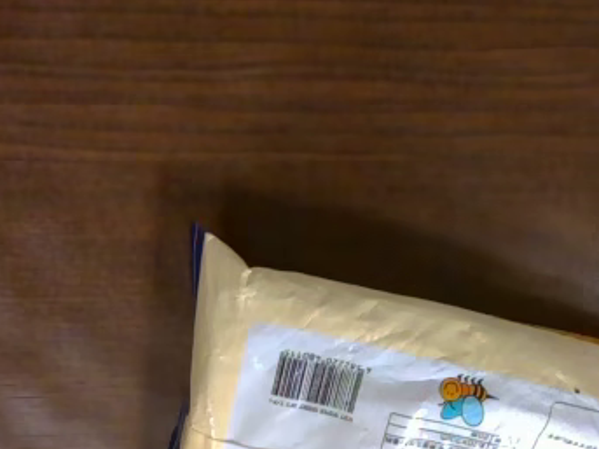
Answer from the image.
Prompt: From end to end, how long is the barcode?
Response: ~2.4cm

